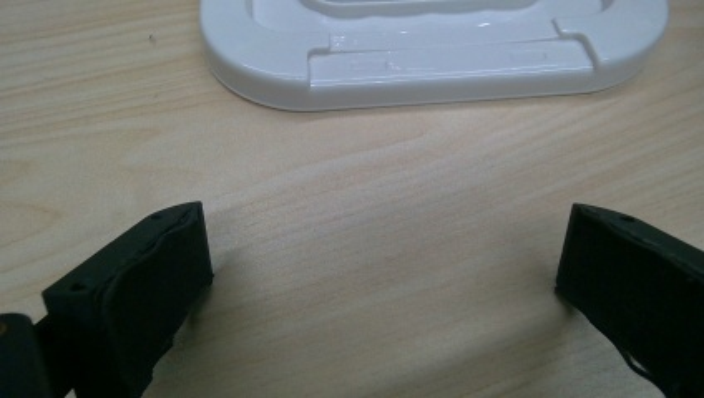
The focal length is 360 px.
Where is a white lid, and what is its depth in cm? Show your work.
Position in the image: (432, 50)
Edge pixels: (206, 55), (646, 55)
Span in the image = 646 - 206 = 440 px
Actual span ≈ 14.7 cm
Distance = focal length × actual span / span in the image = 360 × 14.7 / 440 = 12.0 cm
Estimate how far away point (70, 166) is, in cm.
11.3
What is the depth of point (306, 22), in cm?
13.0
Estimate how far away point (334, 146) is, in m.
0.115
